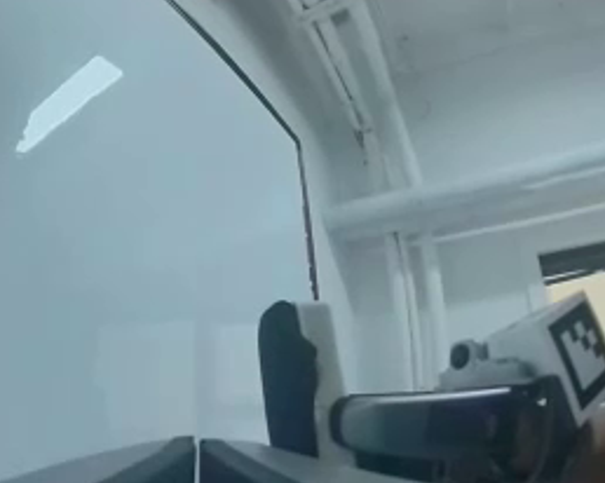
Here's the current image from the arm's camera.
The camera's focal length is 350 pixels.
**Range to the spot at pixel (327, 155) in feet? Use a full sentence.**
From where the picture was taken, the spot at pixel (327, 155) is about 8ft away.

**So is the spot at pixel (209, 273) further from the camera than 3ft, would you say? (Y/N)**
N

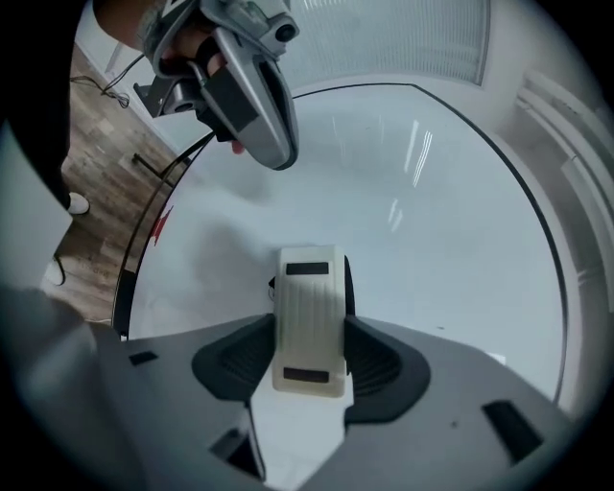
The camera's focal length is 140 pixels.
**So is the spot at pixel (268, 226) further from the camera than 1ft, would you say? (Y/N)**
N

